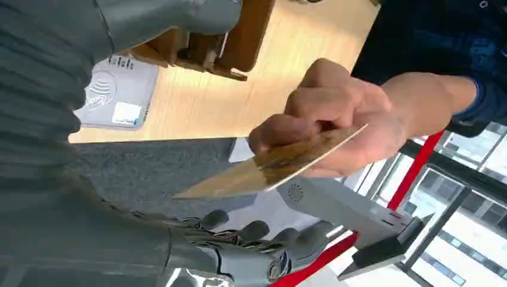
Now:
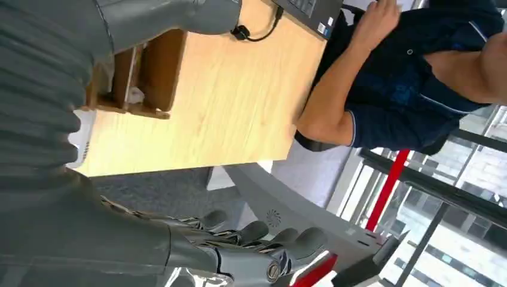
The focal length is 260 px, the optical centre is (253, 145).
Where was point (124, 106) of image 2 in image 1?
[203, 64]
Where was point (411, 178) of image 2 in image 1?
[434, 161]
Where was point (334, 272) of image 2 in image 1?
[355, 249]
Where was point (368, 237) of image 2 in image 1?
[392, 216]
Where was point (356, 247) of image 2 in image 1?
[380, 225]
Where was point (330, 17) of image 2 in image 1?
out of view
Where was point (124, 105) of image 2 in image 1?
[204, 62]
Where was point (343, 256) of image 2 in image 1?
[365, 234]
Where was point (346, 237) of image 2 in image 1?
[370, 215]
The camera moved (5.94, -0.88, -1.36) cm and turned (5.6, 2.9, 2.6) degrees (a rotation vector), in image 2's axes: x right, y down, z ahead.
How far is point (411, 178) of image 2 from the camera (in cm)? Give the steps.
In image 1: (434, 161)
Lens distortion: small
Without the rotation = (434, 161) rotated by (-5.6, -2.9, -2.6) degrees = (418, 178)
Disparity in x = 418 − 411 = 7 px, too small to triangulate
Depth ≈ 267.5 cm
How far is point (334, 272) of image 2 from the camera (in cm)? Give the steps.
In image 1: (355, 249)
Lens distortion: small
Without the rotation = (355, 249) rotated by (-5.6, -2.9, -2.6) degrees = (349, 273)
Disparity in x = 349 − 334 = 15 px
Pixels from centre = 349 − 253 = 96 px
Depth = (focal length × move right − pixels from centre × move ahead) ÷ disparity = (260 × 5.94 − 96 × (-1.36)) ÷ 15 = (1544.4 − (-130.56)) ÷ 15 = 1674.96 ÷ 15 = 111.7 cm
